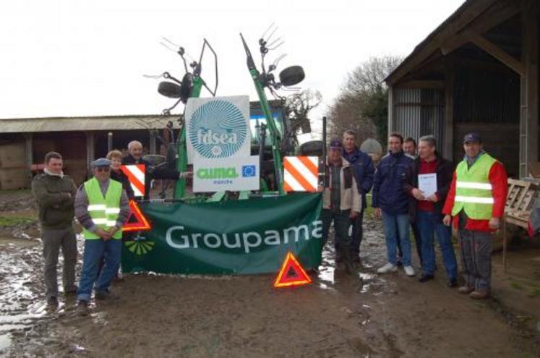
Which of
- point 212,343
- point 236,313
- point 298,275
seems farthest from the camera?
point 298,275

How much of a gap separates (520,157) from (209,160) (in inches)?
274

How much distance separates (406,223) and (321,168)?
51.7 inches

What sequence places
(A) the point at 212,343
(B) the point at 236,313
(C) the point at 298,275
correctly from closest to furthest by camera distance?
(A) the point at 212,343
(B) the point at 236,313
(C) the point at 298,275

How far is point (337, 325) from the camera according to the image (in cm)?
495

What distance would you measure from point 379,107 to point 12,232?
54.7 feet

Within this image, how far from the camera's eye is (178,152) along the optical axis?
780 cm

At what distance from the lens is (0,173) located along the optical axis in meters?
24.9

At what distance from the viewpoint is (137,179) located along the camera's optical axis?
728 cm

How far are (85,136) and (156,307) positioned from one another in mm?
23943

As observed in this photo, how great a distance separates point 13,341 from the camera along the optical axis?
184 inches

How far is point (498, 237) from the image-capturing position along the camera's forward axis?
833 cm

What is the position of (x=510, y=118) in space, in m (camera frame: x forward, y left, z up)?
(15.48, -7.16, 1.79)

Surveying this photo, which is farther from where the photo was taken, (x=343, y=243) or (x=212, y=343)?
(x=343, y=243)

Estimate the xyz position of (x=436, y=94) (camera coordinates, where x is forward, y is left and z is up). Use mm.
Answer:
(15984, -5129, 2598)

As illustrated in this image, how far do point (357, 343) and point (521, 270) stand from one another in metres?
3.88

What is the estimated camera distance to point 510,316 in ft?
17.2

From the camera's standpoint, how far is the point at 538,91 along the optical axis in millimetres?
12703

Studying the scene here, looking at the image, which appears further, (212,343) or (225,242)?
(225,242)

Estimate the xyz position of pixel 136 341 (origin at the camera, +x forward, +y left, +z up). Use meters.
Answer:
(4.60, 1.18, -1.44)

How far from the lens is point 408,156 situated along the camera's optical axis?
273 inches

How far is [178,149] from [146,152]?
18930mm

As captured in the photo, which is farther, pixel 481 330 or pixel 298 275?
pixel 298 275
